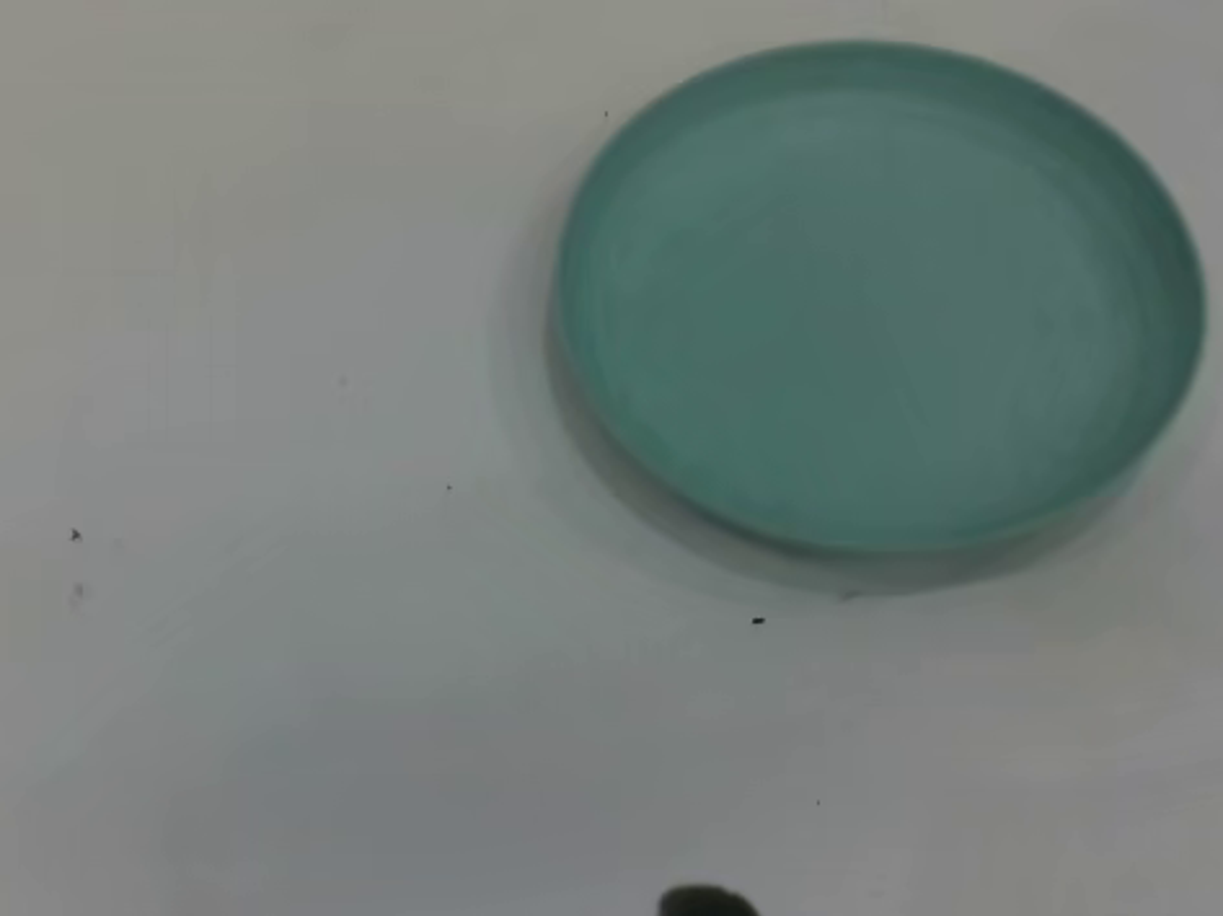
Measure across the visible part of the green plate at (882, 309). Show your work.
True size: about 20.3 cm
Edge pixels: (557, 297), (1203, 297)
Size in pixels = 1203 - 557 = 646 px
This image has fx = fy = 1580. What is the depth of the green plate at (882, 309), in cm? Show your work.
Depth = focal length * true size / size in pixels = 1580 * 20.3 / 646 = 49.7 cm
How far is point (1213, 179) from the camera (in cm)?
52.9
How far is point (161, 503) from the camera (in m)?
0.500
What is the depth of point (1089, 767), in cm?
44.1
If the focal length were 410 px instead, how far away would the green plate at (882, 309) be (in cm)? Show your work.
Depth = focal length * true size / size in pixels = 410 * 20.3 / 646 = 12.9 cm
